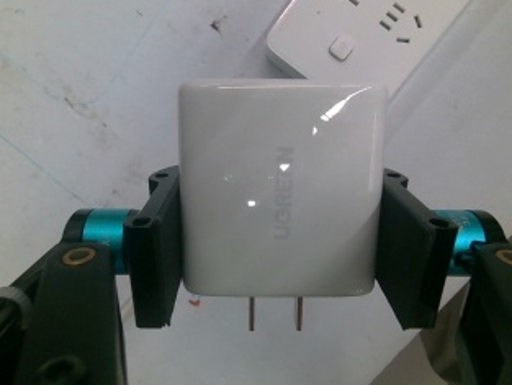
After turning this image a quarter turn clockwise, is the power strip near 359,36 below or above the white UGREEN charger block near 282,136? below
Which way would a fan aimed from the white UGREEN charger block near 282,136 at the power strip push the air, right or left as seen by the camera? right
After turning the picture upside down, would the power strip end up nearer the bottom edge than the white UGREEN charger block near 282,136? yes
Switching sharp focus from the white UGREEN charger block near 282,136 to the power strip, should the focus distance move farther or nearer? farther
